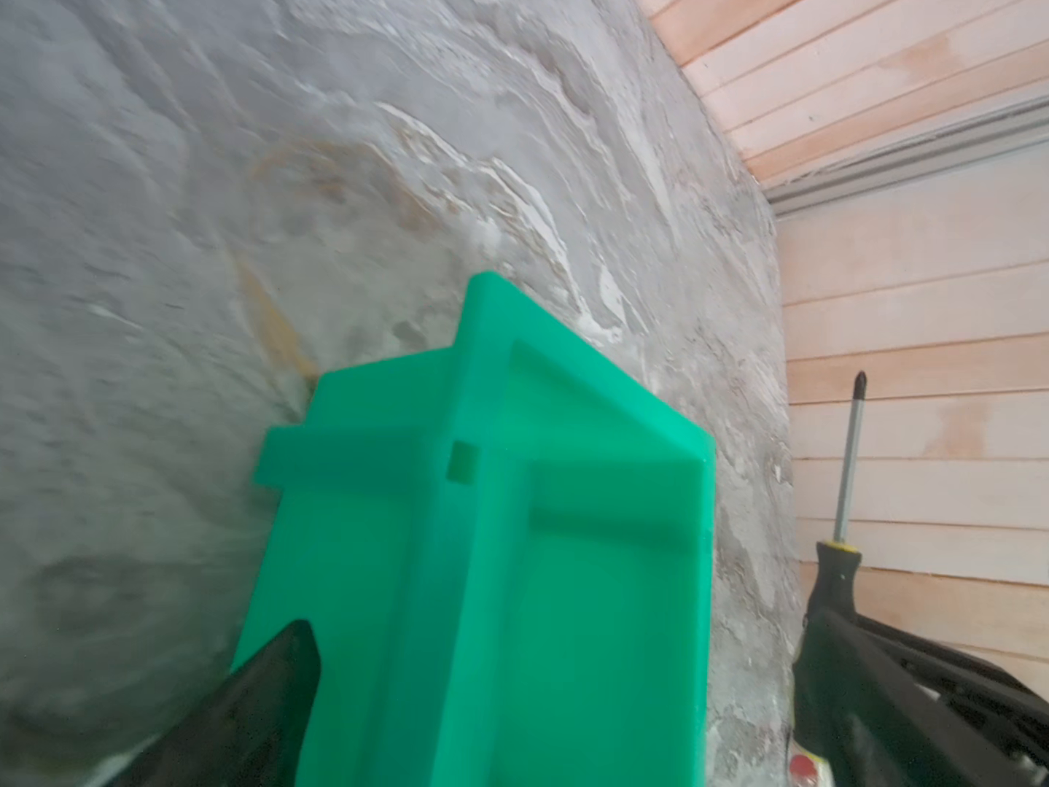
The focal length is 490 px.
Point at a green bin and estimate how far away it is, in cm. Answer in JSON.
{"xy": [489, 554], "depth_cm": 17.6}
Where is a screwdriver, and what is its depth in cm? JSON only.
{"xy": [839, 557], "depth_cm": 21.4}
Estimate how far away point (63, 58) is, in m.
0.10
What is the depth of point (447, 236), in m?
0.19
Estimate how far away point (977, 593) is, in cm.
51.9
